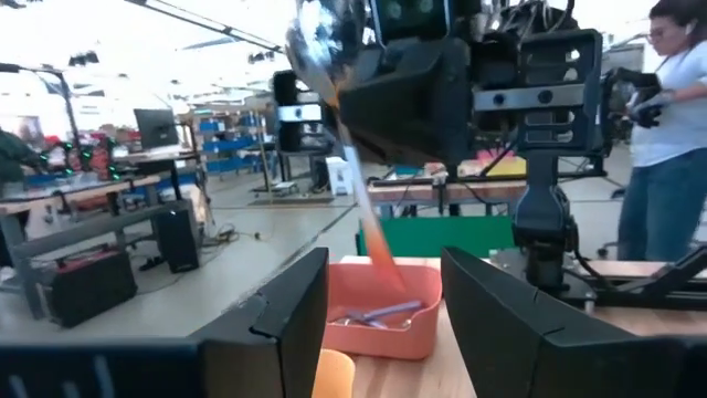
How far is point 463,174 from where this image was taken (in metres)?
1.793

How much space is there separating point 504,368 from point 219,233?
442.4cm

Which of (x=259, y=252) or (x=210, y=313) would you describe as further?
(x=259, y=252)

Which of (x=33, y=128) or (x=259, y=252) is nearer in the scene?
(x=259, y=252)

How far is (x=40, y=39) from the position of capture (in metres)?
4.199

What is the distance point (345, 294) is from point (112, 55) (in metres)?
5.595

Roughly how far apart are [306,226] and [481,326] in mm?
4424

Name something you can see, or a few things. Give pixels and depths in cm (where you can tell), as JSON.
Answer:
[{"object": "red-handled spoon", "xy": [352, 166]}, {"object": "red handle", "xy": [373, 239]}, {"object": "person", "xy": [668, 166]}, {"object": "red bin", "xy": [380, 315], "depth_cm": 55.2}]

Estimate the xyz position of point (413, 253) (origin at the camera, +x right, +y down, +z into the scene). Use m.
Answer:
(0.261, 0.230, 1.618)

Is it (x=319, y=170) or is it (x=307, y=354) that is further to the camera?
(x=319, y=170)

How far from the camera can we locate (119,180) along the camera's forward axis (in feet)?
11.007

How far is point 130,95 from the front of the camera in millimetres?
4913

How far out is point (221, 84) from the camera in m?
5.465

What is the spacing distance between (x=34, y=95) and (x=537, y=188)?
5.321m

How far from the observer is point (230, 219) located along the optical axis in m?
4.927

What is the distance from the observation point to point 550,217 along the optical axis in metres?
0.532

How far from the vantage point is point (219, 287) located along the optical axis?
9.516 feet

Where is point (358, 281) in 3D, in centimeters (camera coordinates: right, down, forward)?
(0.4, 13.1, 59.8)
